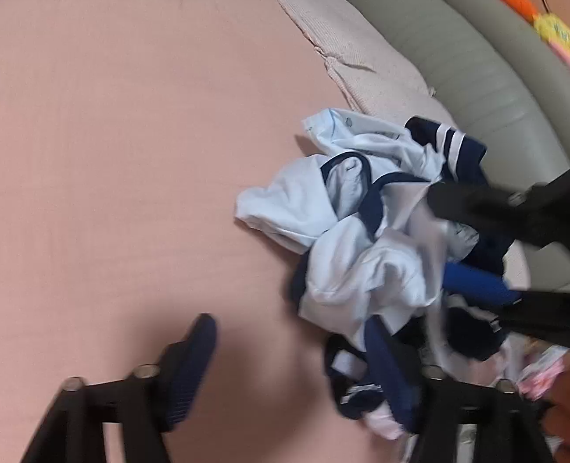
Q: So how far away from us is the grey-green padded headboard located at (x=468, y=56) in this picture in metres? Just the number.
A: 0.600
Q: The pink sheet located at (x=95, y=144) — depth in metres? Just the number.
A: 0.187
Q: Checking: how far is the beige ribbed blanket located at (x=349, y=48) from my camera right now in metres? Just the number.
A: 0.536
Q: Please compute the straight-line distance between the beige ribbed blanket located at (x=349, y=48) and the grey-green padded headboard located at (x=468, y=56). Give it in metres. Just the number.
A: 0.471
